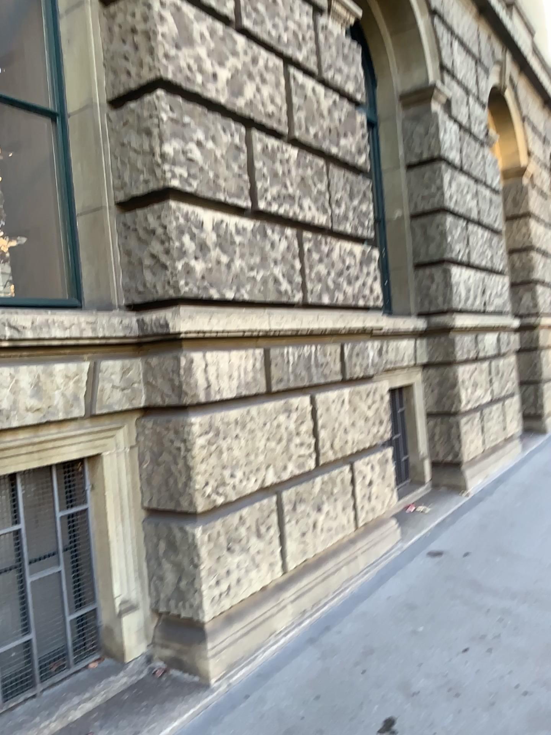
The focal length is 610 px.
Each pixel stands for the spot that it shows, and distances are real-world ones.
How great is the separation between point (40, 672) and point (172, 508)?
89 cm

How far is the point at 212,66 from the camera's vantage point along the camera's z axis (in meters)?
3.14

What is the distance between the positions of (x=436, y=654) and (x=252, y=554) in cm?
102

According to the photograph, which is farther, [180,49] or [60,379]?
[180,49]

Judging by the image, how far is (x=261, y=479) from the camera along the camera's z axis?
3.27 metres

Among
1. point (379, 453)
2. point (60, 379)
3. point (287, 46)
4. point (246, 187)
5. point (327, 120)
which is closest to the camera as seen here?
point (60, 379)

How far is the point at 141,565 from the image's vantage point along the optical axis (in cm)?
303

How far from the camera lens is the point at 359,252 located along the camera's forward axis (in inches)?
172

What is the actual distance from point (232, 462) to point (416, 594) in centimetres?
150

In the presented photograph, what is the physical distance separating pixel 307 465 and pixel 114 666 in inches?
57.7

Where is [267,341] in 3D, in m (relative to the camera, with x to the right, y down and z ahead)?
(-0.04, -0.10, 3.37)

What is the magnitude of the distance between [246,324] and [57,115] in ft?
4.76

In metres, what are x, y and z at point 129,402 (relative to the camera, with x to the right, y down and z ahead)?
(-0.69, 0.20, 2.87)

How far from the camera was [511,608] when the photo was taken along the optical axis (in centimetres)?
339

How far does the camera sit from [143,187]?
2896mm

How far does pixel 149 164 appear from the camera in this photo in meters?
2.87

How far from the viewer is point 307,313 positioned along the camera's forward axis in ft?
12.2

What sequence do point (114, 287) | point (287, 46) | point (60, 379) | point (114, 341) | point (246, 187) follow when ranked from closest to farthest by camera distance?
point (60, 379), point (114, 341), point (114, 287), point (246, 187), point (287, 46)

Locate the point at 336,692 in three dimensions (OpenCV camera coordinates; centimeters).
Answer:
(28, 149, 272)

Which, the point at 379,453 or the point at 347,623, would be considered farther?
the point at 379,453

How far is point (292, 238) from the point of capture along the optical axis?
366 centimetres

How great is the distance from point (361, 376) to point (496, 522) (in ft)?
5.52

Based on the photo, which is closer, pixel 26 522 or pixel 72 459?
pixel 26 522
